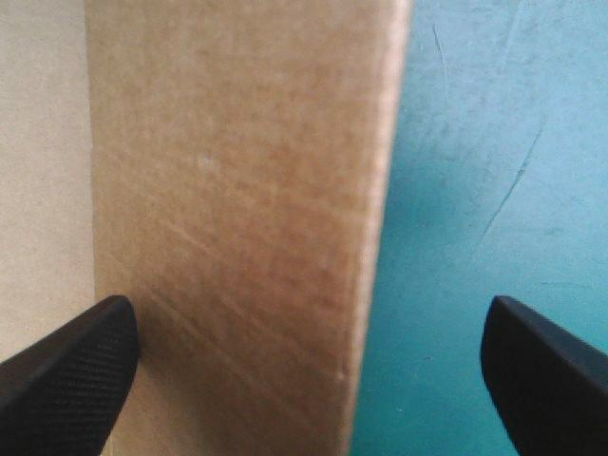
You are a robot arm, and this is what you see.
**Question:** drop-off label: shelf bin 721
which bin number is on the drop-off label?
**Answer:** bin 721

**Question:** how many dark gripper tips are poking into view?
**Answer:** two

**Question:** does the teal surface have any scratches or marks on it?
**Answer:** yes, there are some thin dark marks on it.

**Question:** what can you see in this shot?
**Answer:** a brown cardboard-looking object, a scuffed teal surface and two dark gripper tips.

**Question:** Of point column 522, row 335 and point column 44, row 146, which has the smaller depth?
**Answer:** point column 522, row 335

